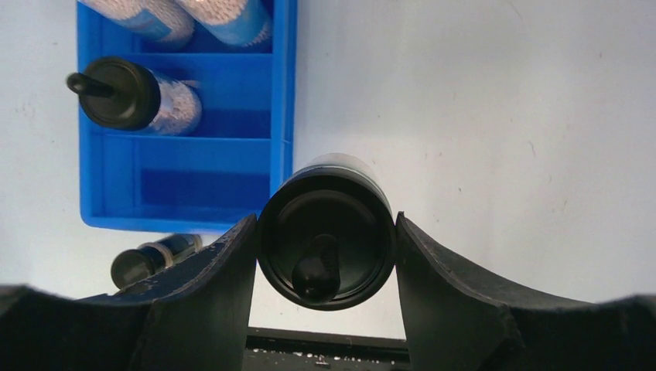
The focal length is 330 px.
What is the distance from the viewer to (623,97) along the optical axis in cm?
36.3

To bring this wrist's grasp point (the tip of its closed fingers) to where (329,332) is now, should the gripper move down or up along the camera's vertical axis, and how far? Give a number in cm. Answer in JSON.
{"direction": "down", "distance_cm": 16.2}

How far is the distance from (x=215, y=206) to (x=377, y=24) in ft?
0.92

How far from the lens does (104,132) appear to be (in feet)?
1.10

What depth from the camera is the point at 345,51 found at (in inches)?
14.89

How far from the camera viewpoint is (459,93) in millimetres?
374

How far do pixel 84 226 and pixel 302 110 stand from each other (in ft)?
1.02

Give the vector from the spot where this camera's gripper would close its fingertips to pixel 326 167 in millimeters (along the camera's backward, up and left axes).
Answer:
(0, 25, 0)

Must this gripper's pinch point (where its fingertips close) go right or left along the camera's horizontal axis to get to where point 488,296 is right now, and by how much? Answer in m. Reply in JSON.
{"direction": "right", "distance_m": 0.033}

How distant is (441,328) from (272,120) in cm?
25.5

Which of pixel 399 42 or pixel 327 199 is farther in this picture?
pixel 399 42

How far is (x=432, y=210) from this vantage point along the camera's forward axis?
38.5 centimetres

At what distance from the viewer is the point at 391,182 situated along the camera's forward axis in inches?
15.19

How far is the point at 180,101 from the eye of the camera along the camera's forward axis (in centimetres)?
34.0

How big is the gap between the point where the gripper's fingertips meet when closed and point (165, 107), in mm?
241

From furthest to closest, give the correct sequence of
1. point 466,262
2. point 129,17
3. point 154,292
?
point 129,17 > point 466,262 > point 154,292

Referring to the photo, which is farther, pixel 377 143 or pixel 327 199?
pixel 377 143

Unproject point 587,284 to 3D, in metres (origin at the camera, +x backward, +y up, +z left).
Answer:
(-0.380, -0.114, -0.296)

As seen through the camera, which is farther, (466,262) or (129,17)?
(129,17)

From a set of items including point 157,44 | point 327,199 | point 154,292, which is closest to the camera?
point 154,292

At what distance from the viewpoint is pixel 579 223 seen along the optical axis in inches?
14.78

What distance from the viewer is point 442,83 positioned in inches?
14.73

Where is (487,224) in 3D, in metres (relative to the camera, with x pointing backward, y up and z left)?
(-0.382, -0.045, -0.181)

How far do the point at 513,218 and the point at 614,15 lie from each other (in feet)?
0.80

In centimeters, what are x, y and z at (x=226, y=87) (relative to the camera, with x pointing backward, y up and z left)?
(-38.4, 11.3, 12.1)

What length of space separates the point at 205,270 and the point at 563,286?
0.43m

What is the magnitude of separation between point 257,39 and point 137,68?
0.391 ft
